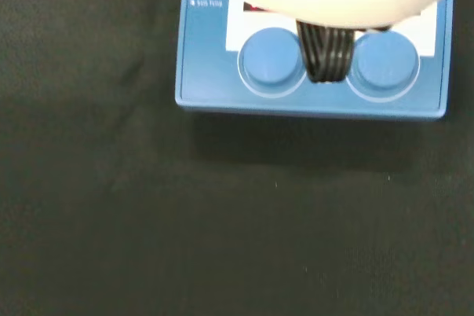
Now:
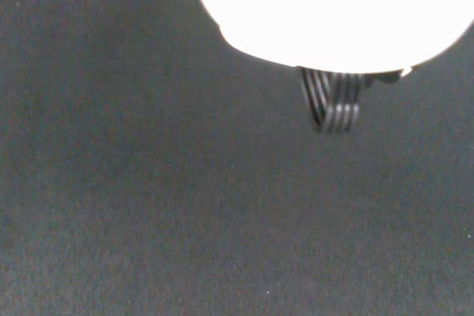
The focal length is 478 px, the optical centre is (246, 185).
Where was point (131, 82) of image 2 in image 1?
[154, 264]
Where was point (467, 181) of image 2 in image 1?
out of view
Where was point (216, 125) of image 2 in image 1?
[226, 294]
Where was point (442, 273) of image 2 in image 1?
out of view
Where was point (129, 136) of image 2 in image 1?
[152, 309]
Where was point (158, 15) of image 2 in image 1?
[177, 210]
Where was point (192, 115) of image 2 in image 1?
[205, 286]
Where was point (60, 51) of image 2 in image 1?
[98, 243]
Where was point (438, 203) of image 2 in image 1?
out of view
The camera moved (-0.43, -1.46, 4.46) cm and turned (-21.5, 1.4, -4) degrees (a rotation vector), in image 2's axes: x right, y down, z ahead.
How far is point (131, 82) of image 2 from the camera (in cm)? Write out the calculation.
In image 1: (154, 264)
Lens distortion: small
Without the rotation = (154, 264) rotated by (21.5, -1.4, 4) degrees = (142, 75)
Parallax in x = 142 - 131 = 11 px
Pixels from centre = 142 - 246 = -104 px
Depth = (focal length * move right - pixels from centre * move ahead) / parallax = (478 * (-0.43) - (-104) * 4.46) / 11 = (-205.54 - (-463.84)) / 11 = 258.3 / 11 = 23.5 cm
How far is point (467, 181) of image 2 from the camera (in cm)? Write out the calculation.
In image 1: out of view, so can't triangulate
Estimated depth ~ 23.2 cm
